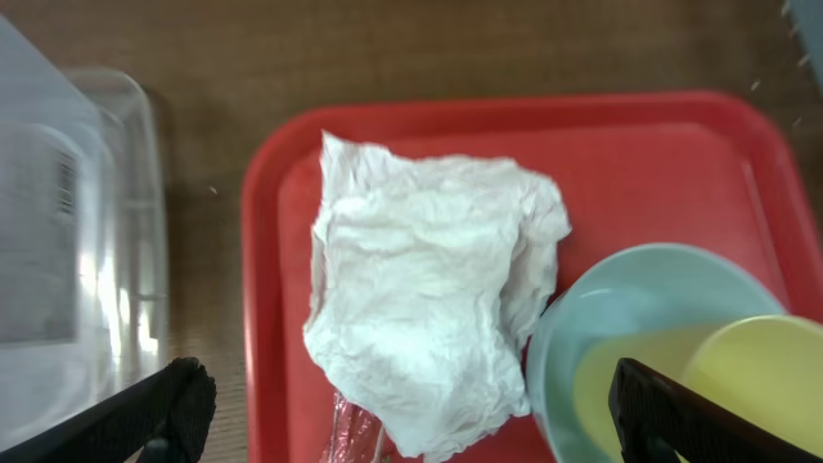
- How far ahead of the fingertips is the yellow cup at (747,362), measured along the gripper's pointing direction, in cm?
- Roughly 4.4 cm.
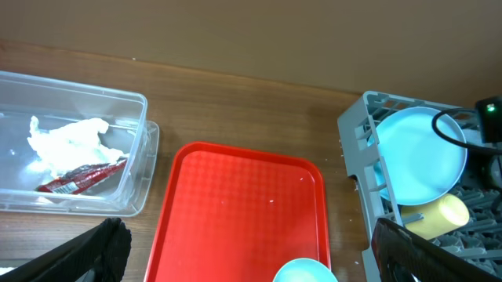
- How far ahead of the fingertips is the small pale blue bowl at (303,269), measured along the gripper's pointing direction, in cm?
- Roughly 21.1 cm.
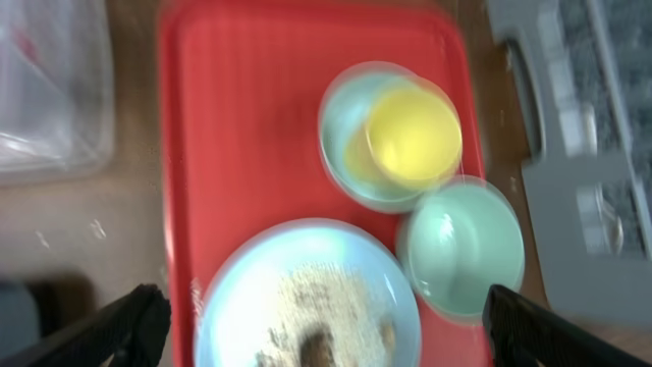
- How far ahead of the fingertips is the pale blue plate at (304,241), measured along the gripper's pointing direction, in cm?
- Roughly 15.9 cm.
